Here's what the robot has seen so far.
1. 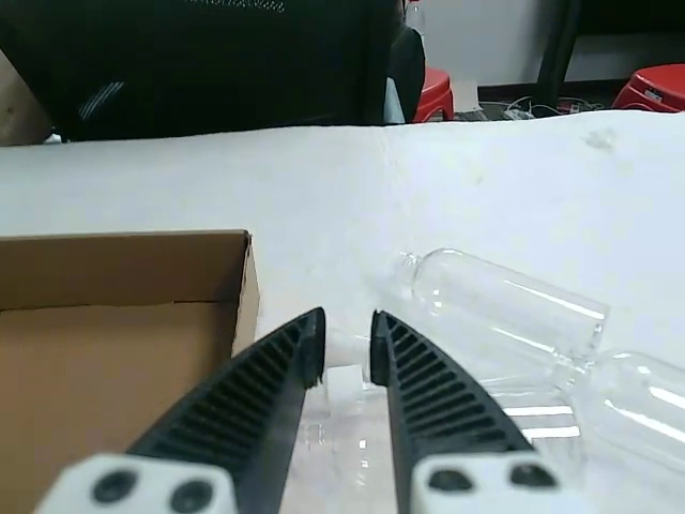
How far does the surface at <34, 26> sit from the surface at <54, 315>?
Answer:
380 millimeters.
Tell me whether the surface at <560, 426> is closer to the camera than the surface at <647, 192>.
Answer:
Yes.
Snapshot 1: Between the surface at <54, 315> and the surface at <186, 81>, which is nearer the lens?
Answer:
The surface at <54, 315>.
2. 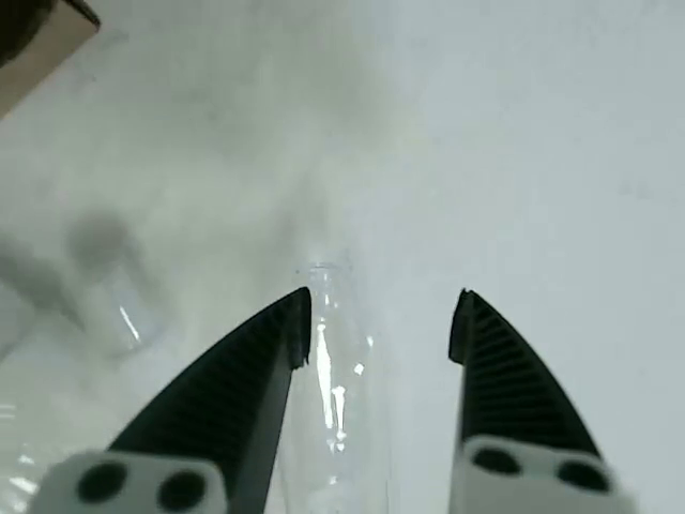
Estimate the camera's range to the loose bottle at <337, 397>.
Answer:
199 millimeters.
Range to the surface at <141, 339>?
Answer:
170 millimeters.
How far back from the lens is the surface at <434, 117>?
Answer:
185 millimeters.
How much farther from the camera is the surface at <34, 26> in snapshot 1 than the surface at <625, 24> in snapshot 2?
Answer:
292 millimeters.
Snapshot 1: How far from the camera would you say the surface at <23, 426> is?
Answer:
221 millimeters.
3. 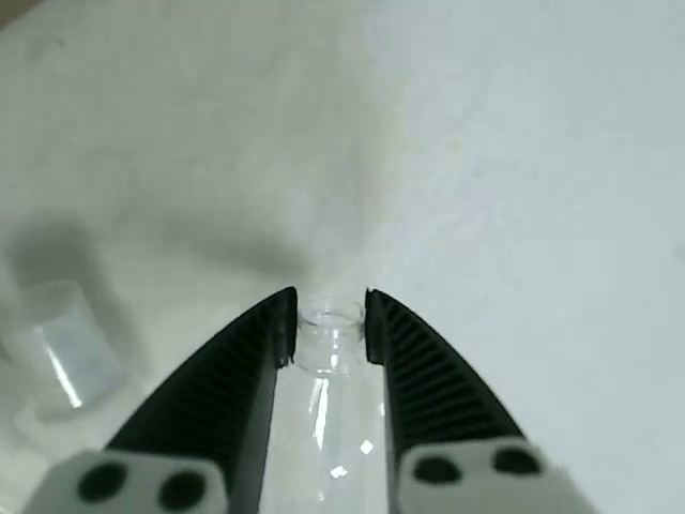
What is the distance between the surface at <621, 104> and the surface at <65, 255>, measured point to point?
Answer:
182 millimeters.
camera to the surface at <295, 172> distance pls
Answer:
142 millimeters.
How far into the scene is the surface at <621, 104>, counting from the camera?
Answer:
168 millimeters.
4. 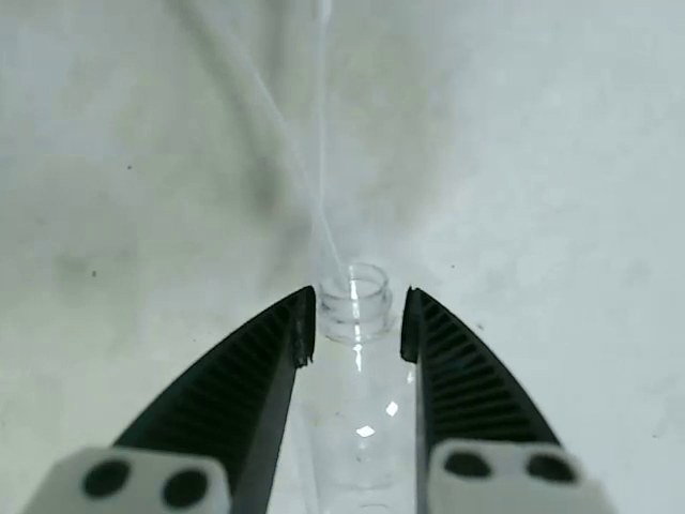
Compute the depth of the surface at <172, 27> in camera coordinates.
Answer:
116 millimeters.
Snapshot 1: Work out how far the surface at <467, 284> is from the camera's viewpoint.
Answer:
302 millimeters.
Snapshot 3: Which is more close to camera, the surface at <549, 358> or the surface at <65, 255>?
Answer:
The surface at <65, 255>.
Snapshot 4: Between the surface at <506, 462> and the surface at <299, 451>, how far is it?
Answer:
114 millimeters.
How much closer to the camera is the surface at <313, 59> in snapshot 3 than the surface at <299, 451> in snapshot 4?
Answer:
41 millimeters.
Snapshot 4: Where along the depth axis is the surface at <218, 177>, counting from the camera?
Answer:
132 millimeters.
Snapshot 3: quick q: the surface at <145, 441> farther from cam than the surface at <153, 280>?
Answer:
No.
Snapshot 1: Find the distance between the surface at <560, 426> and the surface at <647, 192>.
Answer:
239 millimeters.
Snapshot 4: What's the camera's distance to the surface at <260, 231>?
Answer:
140 millimeters.
